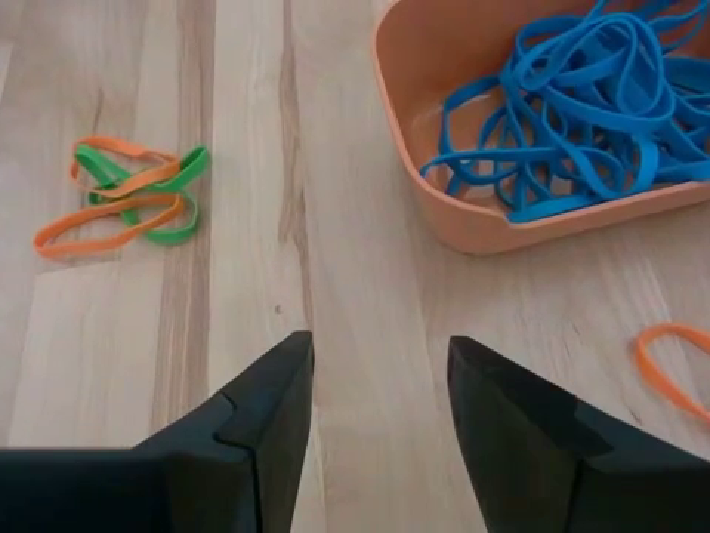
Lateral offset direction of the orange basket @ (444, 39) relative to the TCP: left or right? right
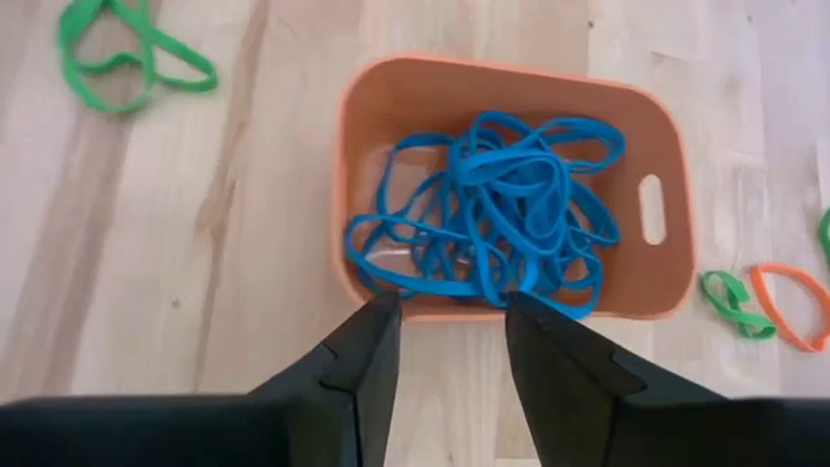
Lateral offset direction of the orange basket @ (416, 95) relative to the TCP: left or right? left
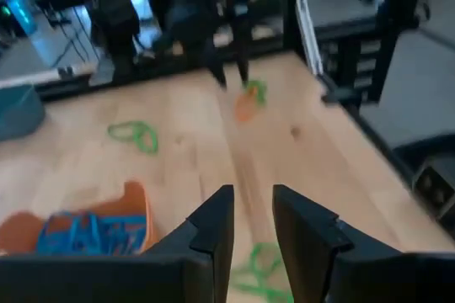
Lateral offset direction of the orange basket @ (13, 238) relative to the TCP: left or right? left
